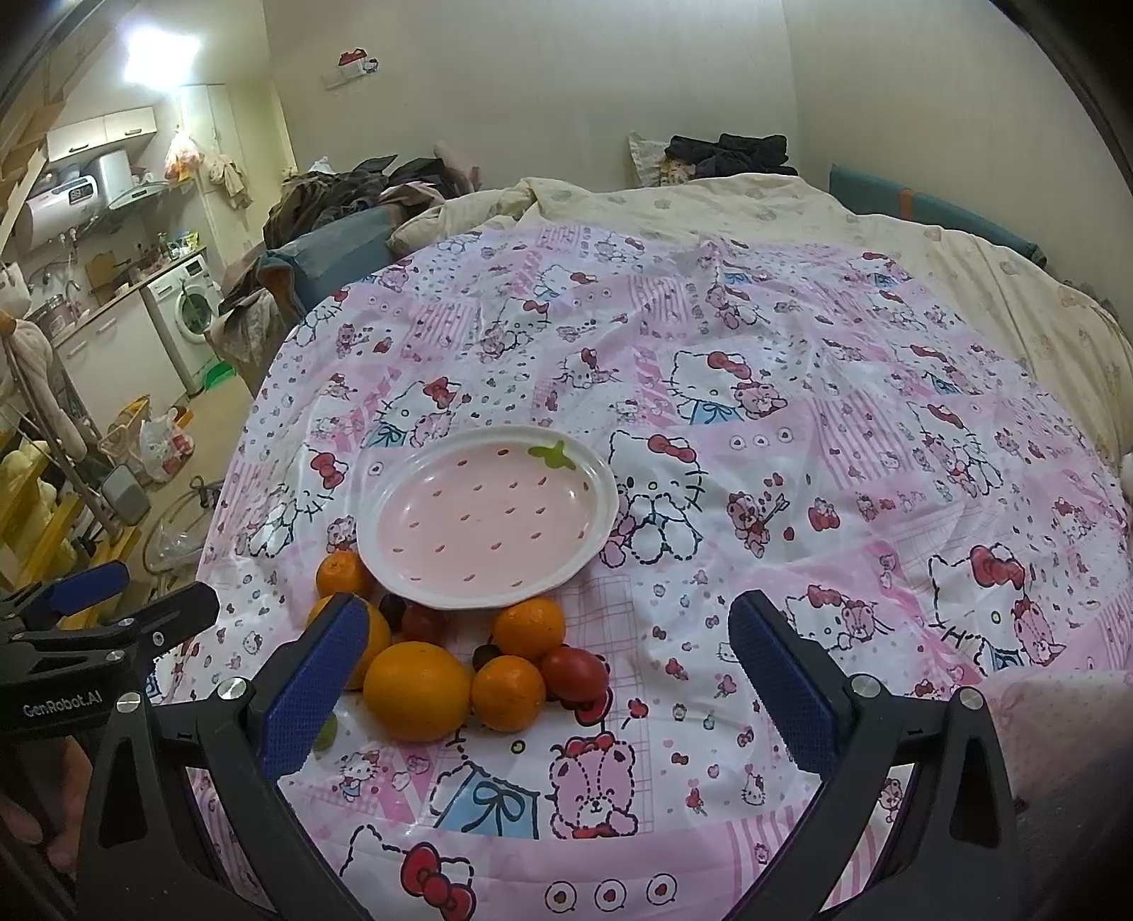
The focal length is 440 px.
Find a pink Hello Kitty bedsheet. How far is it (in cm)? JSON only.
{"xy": [804, 430], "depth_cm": 33.6}
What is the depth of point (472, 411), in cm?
42.9
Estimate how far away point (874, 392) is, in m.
0.353
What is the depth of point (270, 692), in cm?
6.5
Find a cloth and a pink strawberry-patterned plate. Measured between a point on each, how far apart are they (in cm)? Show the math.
Cloth: pixel (733, 154), depth ~ 113.9 cm
Pink strawberry-patterned plate: pixel (489, 516), depth ~ 35.0 cm
Difference in the image plane ~ 134.9 cm
Depth difference = 113.9 - 35.0 = 78.9 cm
Total distance = sqrt(difference in the image plane**2 + depth difference**2) = sqrt(134.9**2 + 78.9**2) = 156.3 cm
